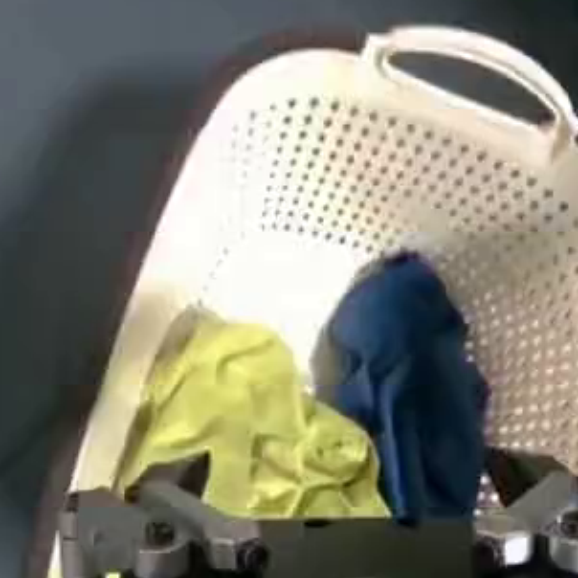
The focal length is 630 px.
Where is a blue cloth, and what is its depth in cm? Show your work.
Pixel: (408, 377)
Endpoints: (348, 287), (478, 493)
Size in the image = √((478 − 348)² + (493 − 287)²) = 244 px
Actual size ≈ 19.0 cm
Depth = focal length × actual size ÷ size in the image = 630 × 19.0 ÷ 244 = 49.1 cm
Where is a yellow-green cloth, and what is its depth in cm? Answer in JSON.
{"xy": [240, 416], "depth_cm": 42.6}
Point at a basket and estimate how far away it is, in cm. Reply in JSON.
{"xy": [573, 299], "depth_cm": 44.5}
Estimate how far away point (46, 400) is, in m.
0.465
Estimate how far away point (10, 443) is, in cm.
45.1
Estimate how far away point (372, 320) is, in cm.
51.4
